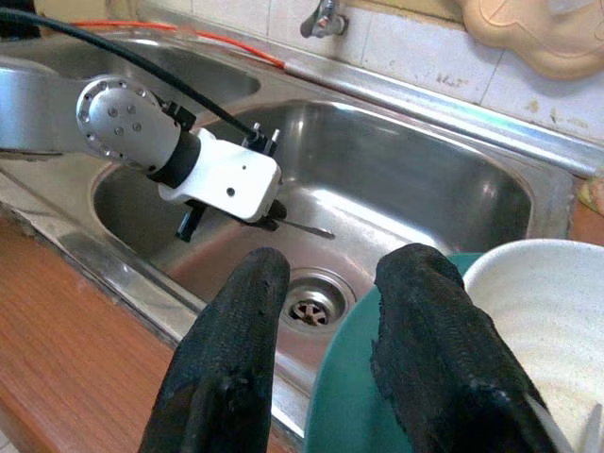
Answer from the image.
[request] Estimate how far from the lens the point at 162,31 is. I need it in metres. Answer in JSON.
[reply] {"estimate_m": 0.682}
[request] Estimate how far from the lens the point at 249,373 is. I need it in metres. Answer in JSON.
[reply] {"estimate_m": 0.061}
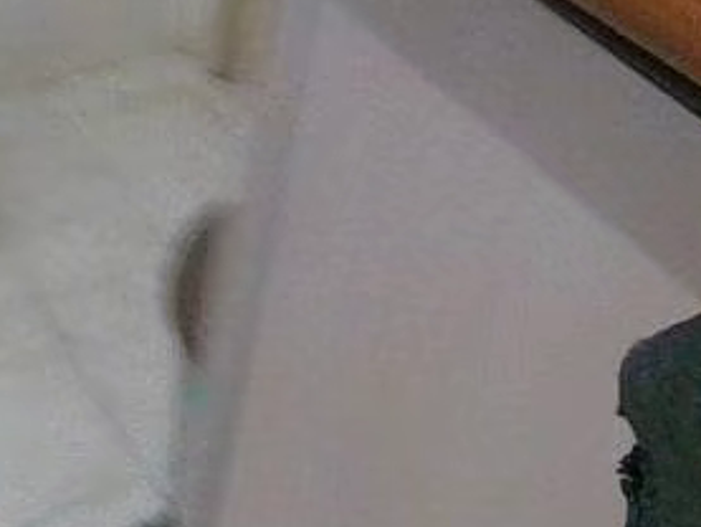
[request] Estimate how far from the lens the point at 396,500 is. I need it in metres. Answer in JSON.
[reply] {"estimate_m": 0.396}
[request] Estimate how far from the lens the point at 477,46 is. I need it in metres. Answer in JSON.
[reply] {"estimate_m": 0.276}
